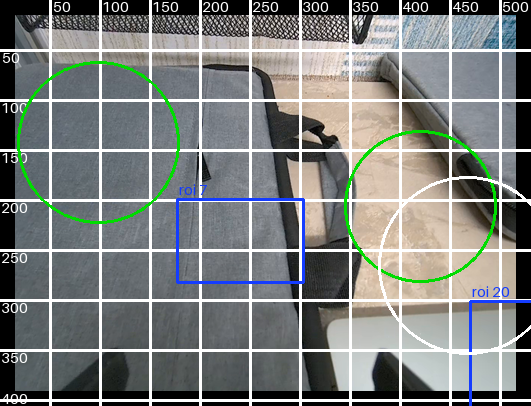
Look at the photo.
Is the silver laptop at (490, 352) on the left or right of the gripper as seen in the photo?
right
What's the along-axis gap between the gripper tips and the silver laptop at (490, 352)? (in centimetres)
approximately 3.9 cm
